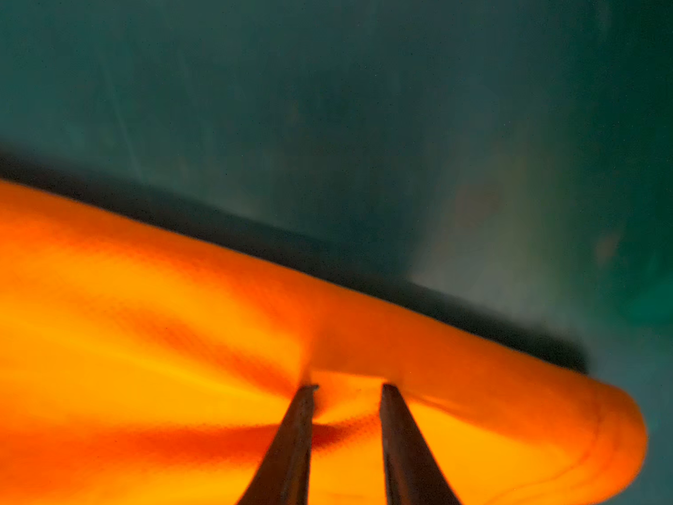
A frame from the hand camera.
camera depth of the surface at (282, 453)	7.0 cm
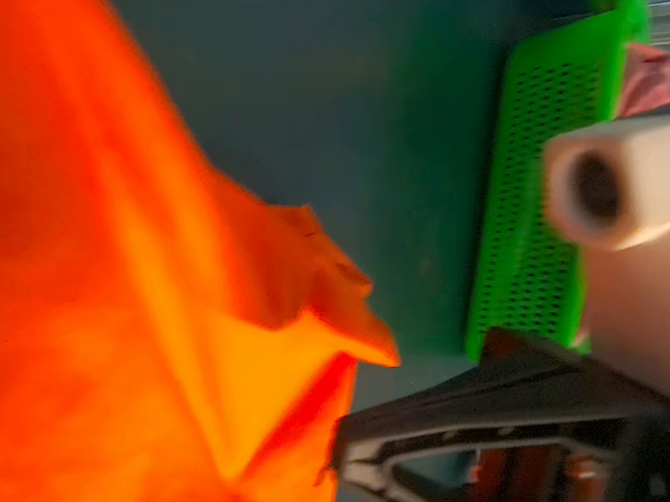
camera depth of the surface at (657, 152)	13.2 cm
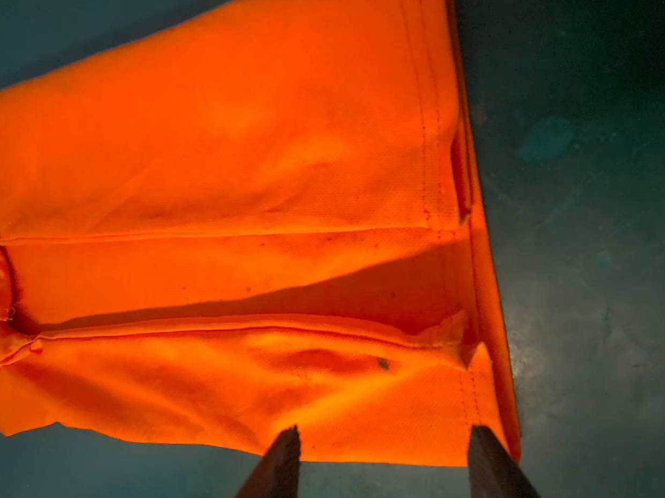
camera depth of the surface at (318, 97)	15.6 cm
